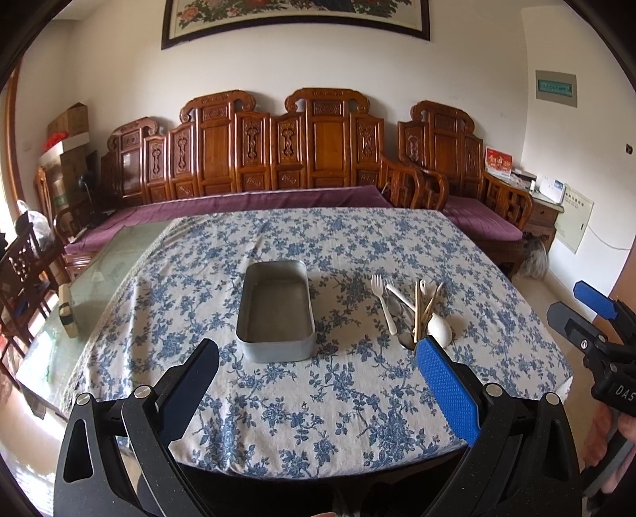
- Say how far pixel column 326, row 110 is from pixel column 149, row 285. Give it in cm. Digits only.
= 134.6
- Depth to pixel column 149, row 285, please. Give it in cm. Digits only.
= 51.0
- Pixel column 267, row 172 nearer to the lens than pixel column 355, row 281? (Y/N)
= N.
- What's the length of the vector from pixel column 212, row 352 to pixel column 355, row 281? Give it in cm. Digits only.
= 45.6
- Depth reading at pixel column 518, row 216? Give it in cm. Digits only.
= 111.6
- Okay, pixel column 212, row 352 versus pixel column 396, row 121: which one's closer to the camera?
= pixel column 212, row 352
